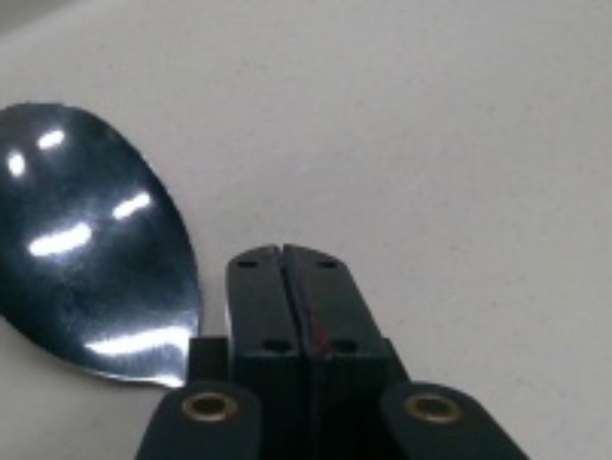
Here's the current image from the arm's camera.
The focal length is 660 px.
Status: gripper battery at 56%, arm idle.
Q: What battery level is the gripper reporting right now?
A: The gripper battery is at 56%.
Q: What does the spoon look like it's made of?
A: It seems to be made of polished metal.
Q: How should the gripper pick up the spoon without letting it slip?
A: Grip gently but firmly by the edge
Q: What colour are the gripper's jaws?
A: The gripper's jaws are black.
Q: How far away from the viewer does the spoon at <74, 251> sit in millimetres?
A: 107 mm
